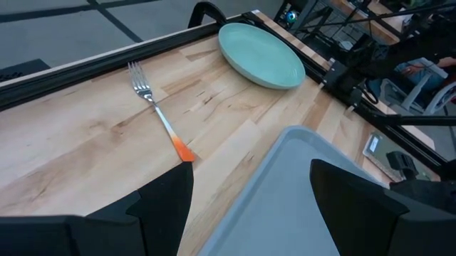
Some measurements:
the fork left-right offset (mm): left: 167
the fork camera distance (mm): 405
